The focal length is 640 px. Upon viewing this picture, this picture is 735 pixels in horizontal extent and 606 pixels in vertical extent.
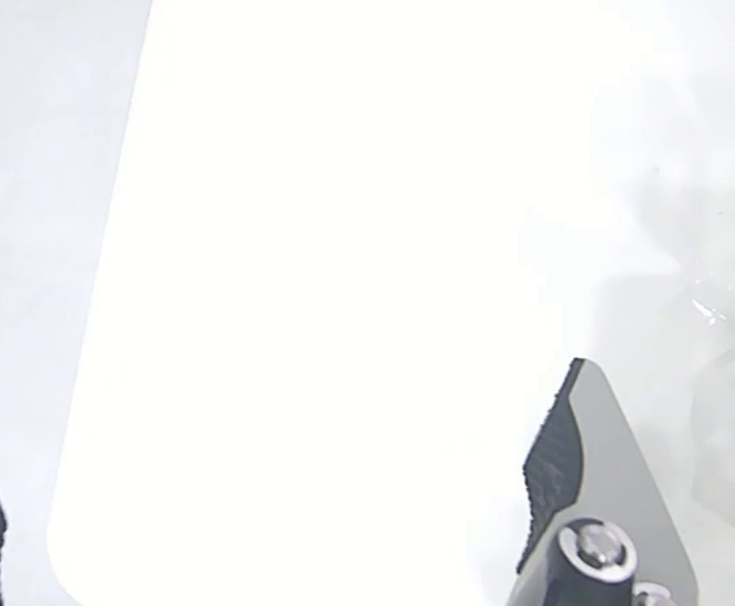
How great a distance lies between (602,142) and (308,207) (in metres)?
0.174

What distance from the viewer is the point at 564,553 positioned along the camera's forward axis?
0.086 metres

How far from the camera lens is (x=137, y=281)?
42.7 centimetres

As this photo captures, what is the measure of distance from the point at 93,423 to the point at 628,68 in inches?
15.96

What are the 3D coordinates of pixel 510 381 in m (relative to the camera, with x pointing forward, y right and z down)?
(0.388, 0.082, 0.046)

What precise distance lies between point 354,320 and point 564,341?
0.121 metres

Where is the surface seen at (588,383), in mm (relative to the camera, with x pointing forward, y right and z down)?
(118, 38, 14)

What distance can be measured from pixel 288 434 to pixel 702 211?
0.878 feet

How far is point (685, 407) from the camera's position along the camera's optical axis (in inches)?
14.73

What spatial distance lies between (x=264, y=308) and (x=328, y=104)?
0.453ft

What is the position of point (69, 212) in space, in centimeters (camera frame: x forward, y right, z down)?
(112.6, -55.6, -17.3)

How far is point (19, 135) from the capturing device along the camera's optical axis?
116.0cm

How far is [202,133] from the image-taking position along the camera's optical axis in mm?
429

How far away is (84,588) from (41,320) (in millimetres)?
829

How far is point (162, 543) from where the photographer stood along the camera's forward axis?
40.7cm

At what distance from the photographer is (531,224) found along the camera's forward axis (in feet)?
1.293

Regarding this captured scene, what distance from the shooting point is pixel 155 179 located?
0.432 metres

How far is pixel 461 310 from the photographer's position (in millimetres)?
395
